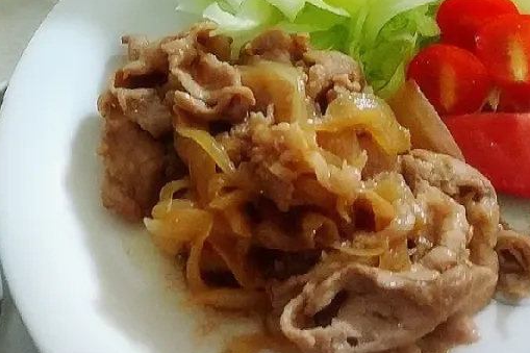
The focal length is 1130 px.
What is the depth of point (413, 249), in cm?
37.5
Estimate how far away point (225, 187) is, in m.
0.39
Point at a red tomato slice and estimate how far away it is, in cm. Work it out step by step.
Position in the image: (450, 78)
Edge pixels: (413, 57), (484, 100)
Size in pixels = √((484 - 413)² + (100 - 57)²) = 83 px
True size ≈ 3.0 cm
Depth = focal length × true size / size in pixels = 1130 × 3.0 / 83 = 40.8 cm
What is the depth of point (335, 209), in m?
0.38
